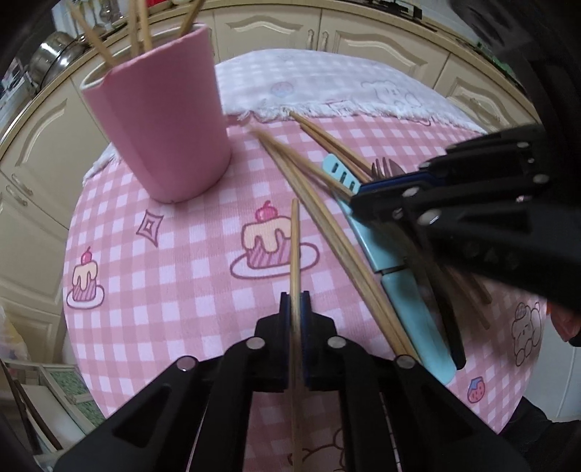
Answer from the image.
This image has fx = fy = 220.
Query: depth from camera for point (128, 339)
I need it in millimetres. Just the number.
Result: 108
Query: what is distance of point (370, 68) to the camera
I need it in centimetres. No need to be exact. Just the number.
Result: 25
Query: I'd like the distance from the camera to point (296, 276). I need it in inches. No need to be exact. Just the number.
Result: 5
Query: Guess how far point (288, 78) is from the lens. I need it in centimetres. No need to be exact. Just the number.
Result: 22
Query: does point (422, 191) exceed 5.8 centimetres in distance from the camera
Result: Yes.
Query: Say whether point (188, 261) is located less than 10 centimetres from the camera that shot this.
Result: No.
